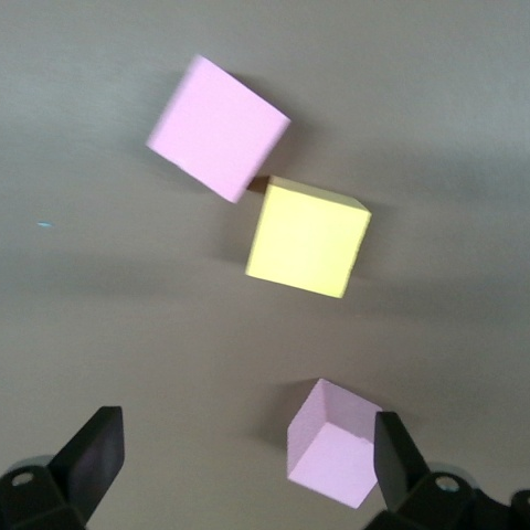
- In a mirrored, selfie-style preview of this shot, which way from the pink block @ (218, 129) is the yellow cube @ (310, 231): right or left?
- left
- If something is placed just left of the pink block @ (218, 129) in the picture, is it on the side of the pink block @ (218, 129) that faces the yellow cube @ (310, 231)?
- no
